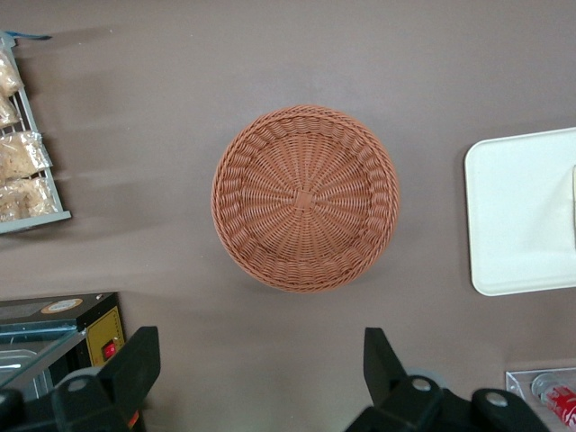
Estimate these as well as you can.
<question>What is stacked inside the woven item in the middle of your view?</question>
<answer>Nothing is stacked inside it; the woven item is empty.</answer>
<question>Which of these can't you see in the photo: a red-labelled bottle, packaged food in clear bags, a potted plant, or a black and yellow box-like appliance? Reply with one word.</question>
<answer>Plant</answer>
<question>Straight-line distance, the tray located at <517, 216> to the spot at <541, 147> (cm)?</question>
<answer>11.7 centimeters</answer>
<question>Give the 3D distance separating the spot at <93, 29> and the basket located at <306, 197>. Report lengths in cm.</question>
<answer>45.1 centimeters</answer>
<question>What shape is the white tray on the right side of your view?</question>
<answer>Rectangular with rounded corners</answer>
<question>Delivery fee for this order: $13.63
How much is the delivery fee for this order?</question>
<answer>The delivery fee is $13.63.</answer>
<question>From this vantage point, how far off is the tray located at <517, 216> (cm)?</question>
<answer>58.2 centimeters</answer>
